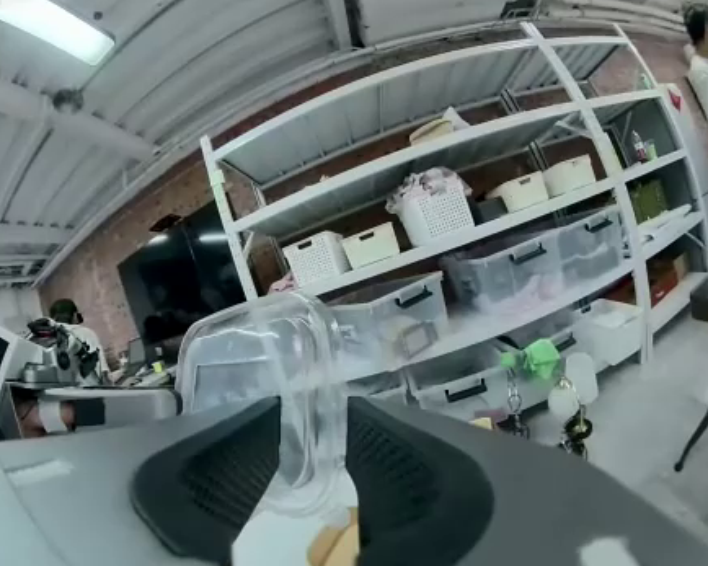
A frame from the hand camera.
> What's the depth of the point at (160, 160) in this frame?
about 1589 mm
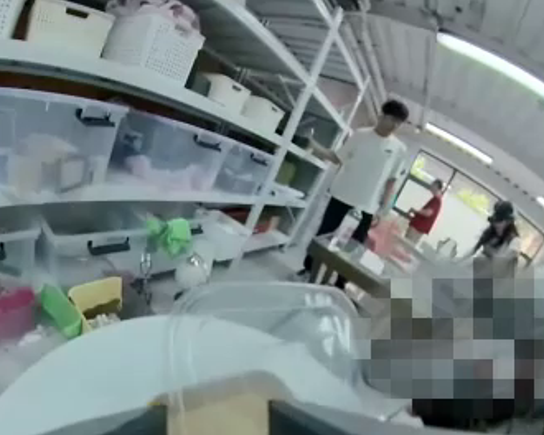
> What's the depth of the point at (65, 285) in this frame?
about 725 mm
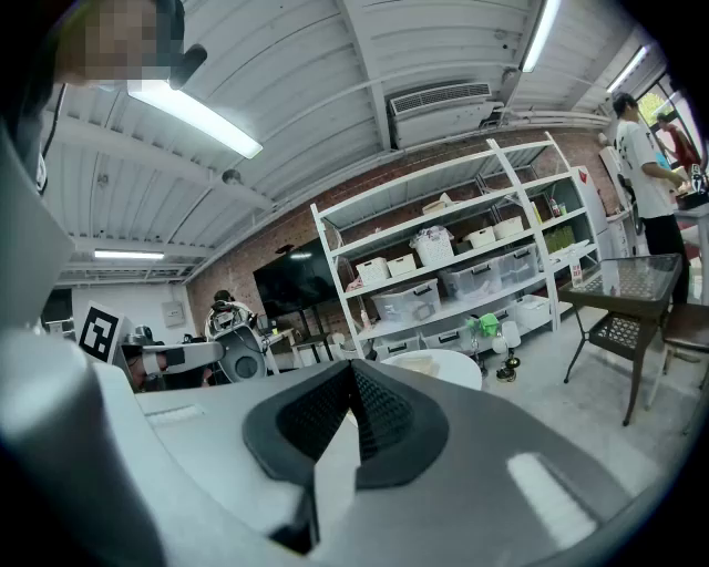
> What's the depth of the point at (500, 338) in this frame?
about 949 mm
